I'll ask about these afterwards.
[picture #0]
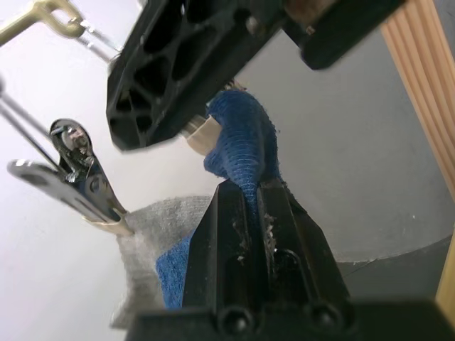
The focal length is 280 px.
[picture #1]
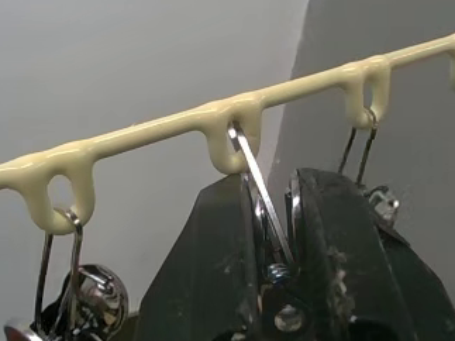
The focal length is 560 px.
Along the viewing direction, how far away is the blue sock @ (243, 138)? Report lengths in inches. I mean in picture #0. 4.1 inches.
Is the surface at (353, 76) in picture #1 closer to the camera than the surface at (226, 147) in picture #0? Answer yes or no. No.
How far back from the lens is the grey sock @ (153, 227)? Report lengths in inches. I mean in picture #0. 5.1 inches.
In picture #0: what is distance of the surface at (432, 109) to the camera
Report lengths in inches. 11.2 inches.
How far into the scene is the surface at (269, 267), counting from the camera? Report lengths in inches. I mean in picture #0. 2.5 inches.
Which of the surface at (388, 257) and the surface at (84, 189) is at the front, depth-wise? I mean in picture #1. The surface at (388, 257).
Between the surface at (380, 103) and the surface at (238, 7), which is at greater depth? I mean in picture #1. The surface at (238, 7).
